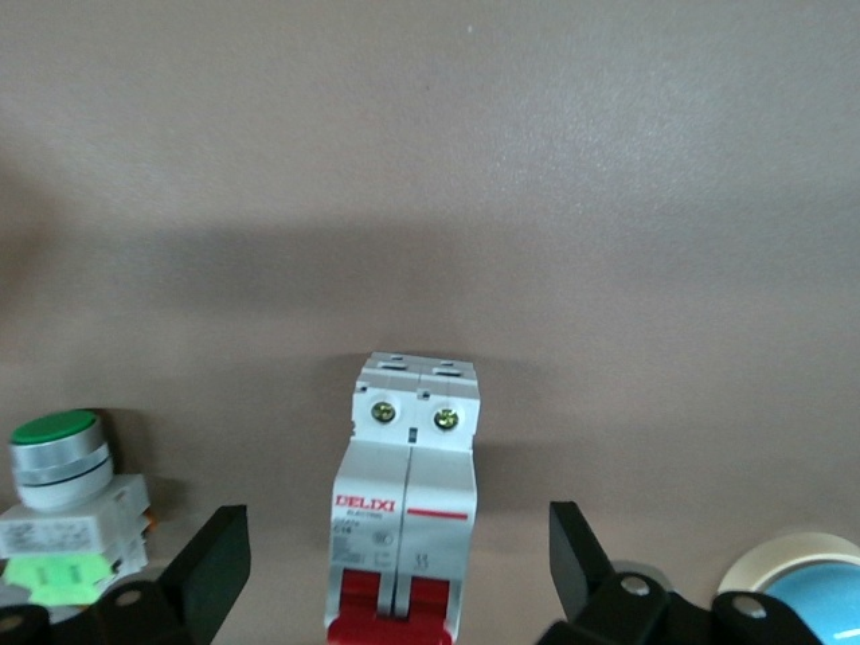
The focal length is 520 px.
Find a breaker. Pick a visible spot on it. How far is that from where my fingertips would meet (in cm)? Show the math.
Where the fingertips would meet: at (398, 513), depth: about 16.4 cm
Breaker: at (405, 496), depth: about 13.0 cm
Ahead = object depth - fingertip depth = 13.0 - 16.4 = -3.4 cm
Right of the fingertips: about 0.4 cm
Down from the fingertips: about -1.7 cm
Straight-line distance = sqrt(ahead^2 + right^2 + down^2) = sqrt((-3.4)^2 + 0.4^2 + (-1.7)^2) = 3.8 cm
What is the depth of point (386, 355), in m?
0.184
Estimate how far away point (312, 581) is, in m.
0.210
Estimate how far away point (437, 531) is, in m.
0.130
